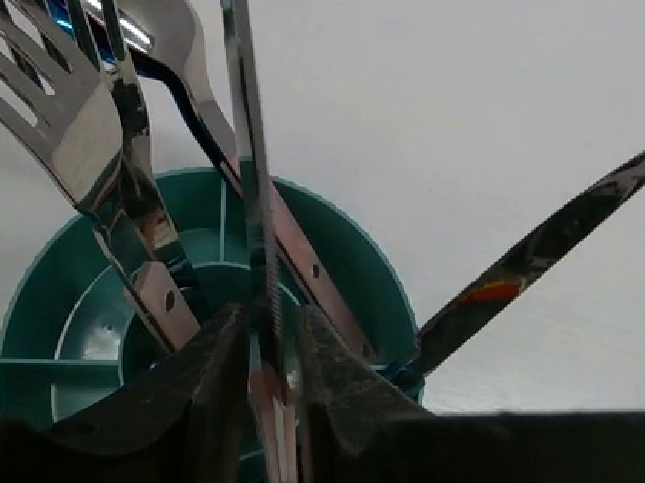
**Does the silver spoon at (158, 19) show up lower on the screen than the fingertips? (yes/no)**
no

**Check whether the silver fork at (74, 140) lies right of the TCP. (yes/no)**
no

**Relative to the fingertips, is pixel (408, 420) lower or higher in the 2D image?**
lower

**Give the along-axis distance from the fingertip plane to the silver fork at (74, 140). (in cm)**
1.9

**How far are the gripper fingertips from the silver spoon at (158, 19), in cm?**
10.6

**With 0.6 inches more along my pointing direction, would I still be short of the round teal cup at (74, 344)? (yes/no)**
yes

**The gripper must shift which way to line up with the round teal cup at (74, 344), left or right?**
left

